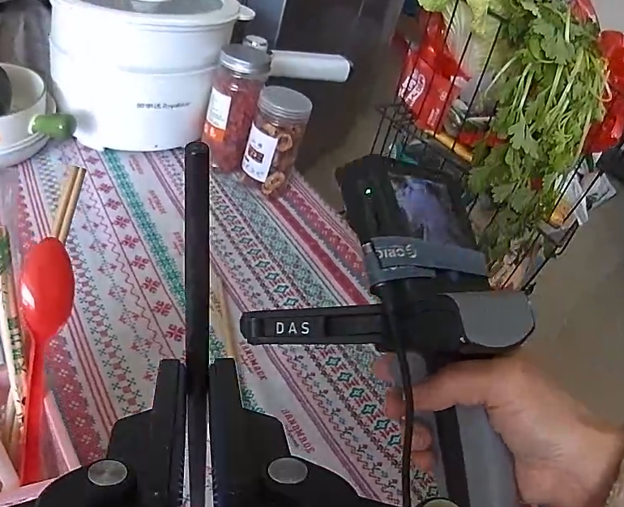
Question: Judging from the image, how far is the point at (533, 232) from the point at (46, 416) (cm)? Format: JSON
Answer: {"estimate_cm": 51.8}

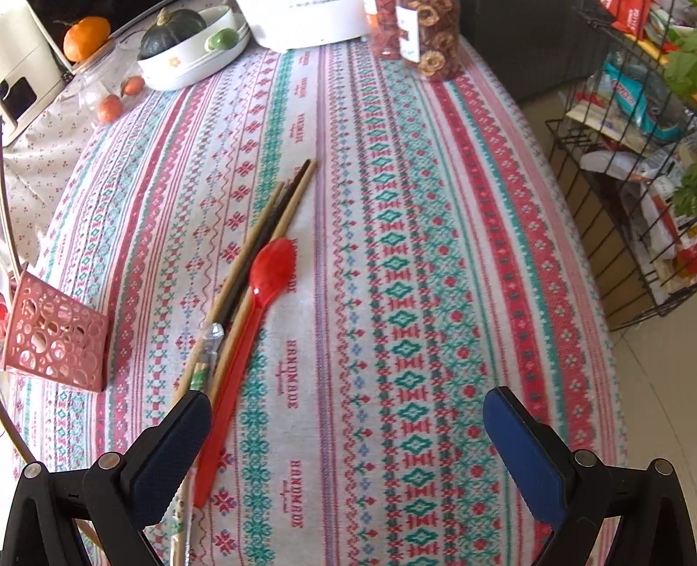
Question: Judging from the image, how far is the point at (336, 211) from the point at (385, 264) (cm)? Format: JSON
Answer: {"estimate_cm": 5.7}

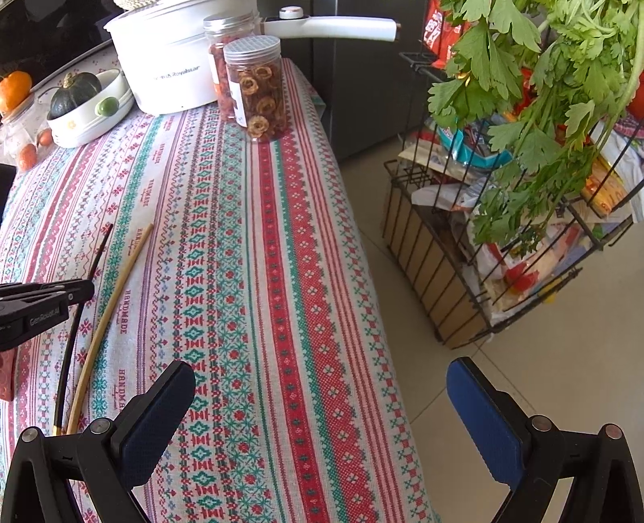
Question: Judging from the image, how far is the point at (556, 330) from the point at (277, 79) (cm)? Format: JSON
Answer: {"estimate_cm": 75.3}

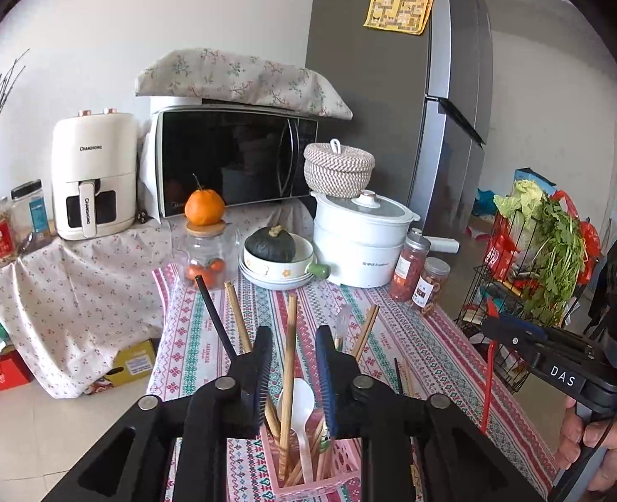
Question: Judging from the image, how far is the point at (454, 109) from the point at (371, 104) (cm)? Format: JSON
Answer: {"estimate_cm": 28.5}

